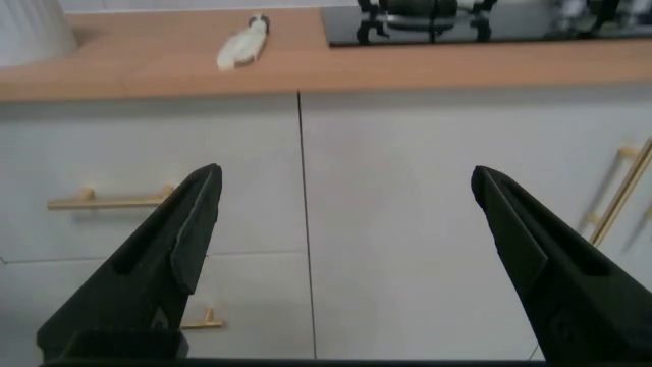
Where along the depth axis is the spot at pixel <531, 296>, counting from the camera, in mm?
90 millimetres.
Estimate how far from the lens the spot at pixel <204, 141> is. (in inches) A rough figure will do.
14 inches.
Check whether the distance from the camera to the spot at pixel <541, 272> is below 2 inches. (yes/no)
No.
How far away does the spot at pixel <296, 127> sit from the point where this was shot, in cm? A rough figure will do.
35 centimetres.
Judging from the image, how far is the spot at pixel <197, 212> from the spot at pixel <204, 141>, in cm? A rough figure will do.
27 centimetres.
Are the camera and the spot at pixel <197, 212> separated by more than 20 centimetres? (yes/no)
No.
